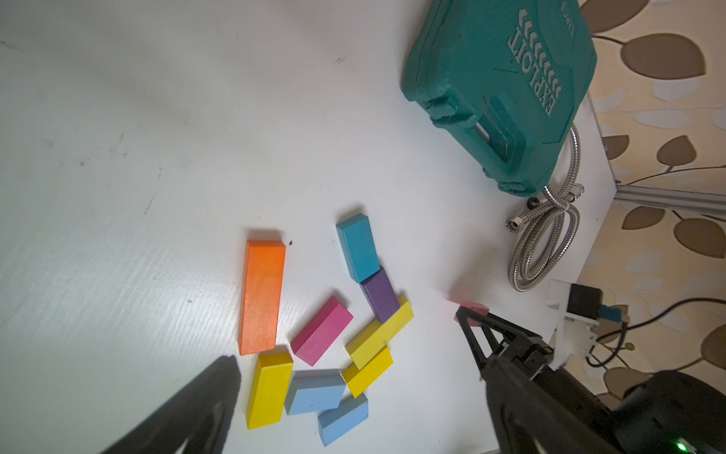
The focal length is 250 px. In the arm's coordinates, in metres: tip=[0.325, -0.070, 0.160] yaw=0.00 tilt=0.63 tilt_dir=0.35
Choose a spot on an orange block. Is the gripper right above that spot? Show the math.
Orange block: at (266, 252)
Where the gripper would land: (268, 256)
Gap right in the image: about -0.001 m
Gap up in the image: about 0.003 m
Image right, in the arm's axes = (cos(yaw), sin(yaw)) = (cos(0.00), sin(0.00)) = (1.000, 0.000)
Image up, in the arm's axes = (-sin(yaw), cos(yaw)) = (0.000, 1.000)
Move = gap right * image right + gap up * image up = -0.001 * (1.000, 0.000) + 0.003 * (0.000, 1.000) = (-0.001, 0.003) m
Target = tip + move = (0.325, -0.070) + (-0.001, 0.003) = (0.324, -0.067) m
Length of the move = sqrt((-0.001)^2 + 0.003^2) = 0.003 m
Lined up (within 0.02 m)? 0.003 < 0.02, so yes
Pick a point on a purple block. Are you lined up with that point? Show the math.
Purple block: at (376, 286)
Where the gripper would land: (268, 256)
Gap right in the image: about 0.109 m
Gap up in the image: about -0.057 m
Image right, in the arm's axes = (cos(yaw), sin(yaw)) = (cos(0.00), sin(0.00)) = (1.000, 0.000)
Image up, in the arm's axes = (-sin(yaw), cos(yaw)) = (0.000, 1.000)
Move = gap right * image right + gap up * image up = 0.109 * (1.000, 0.000) + (-0.057) * (0.000, 1.000) = (0.109, -0.057) m
Target = tip + move = (0.325, -0.070) + (0.109, -0.057) = (0.434, -0.127) m
Length of the move = sqrt(0.109^2 + (-0.057)^2) = 0.123 m
Lined up (within 0.02 m)? 0.123 >= 0.02, so no
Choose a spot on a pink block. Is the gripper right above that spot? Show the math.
Pink block: at (318, 335)
Where the gripper would land: (268, 256)
Gap right in the image: about 0.040 m
Gap up in the image: about -0.087 m
Image right, in the arm's axes = (cos(yaw), sin(yaw)) = (cos(0.00), sin(0.00)) = (1.000, 0.000)
Image up, in the arm's axes = (-sin(yaw), cos(yaw)) = (0.000, 1.000)
Move = gap right * image right + gap up * image up = 0.040 * (1.000, 0.000) + (-0.087) * (0.000, 1.000) = (0.040, -0.087) m
Target = tip + move = (0.325, -0.070) + (0.040, -0.087) = (0.365, -0.157) m
Length of the move = sqrt(0.040^2 + (-0.087)^2) = 0.096 m
Lined up (within 0.02 m)? 0.096 >= 0.02, so no
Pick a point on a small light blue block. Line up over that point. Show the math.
Small light blue block: at (354, 229)
Where the gripper would land: (268, 256)
Gap right in the image: about 0.079 m
Gap up in the image: about 0.008 m
Image right, in the arm's axes = (cos(yaw), sin(yaw)) = (cos(0.00), sin(0.00)) = (1.000, 0.000)
Image up, in the arm's axes = (-sin(yaw), cos(yaw)) = (0.000, 1.000)
Move = gap right * image right + gap up * image up = 0.079 * (1.000, 0.000) + 0.008 * (0.000, 1.000) = (0.079, 0.008) m
Target = tip + move = (0.325, -0.070) + (0.079, 0.008) = (0.404, -0.062) m
Length of the move = sqrt(0.079^2 + 0.008^2) = 0.079 m
Lined up to begin with (within 0.02 m)? 0.079 >= 0.02, so no
